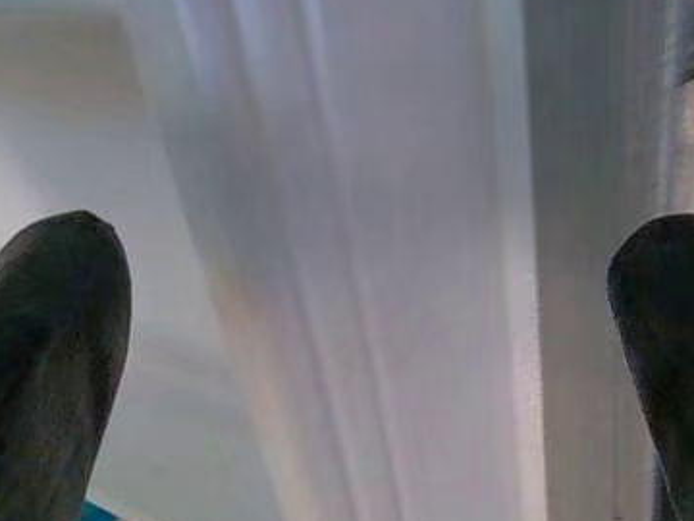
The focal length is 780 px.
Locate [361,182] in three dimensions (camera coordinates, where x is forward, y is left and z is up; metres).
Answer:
(0.132, -0.002, 0.013)

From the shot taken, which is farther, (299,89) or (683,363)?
(299,89)

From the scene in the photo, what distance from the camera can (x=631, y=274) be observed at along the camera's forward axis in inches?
3.80

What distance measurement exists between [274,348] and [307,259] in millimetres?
21

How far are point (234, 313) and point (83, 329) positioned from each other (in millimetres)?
63

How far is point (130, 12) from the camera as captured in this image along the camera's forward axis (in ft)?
0.378

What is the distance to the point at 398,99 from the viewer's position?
13.0cm

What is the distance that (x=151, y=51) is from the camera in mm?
115

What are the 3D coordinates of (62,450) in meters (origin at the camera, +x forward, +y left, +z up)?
(0.075, 0.028, -0.018)

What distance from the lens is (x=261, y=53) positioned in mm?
111

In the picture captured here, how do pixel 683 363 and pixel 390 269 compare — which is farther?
pixel 390 269

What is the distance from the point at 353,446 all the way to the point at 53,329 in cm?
9.9

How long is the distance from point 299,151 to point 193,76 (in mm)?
20

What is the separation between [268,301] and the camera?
5.42 inches

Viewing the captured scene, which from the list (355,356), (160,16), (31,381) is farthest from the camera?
(355,356)

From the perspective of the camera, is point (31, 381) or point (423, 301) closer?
point (31, 381)

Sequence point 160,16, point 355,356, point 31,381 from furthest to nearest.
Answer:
point 355,356 > point 160,16 > point 31,381

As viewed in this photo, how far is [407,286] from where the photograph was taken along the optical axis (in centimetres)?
15.1

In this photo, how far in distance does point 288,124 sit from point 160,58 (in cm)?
2.1

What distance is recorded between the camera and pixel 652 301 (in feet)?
0.294

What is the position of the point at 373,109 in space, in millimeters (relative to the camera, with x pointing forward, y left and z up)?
(127, -4, 25)

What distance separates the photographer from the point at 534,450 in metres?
0.203

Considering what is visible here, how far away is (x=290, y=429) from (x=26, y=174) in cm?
22.7
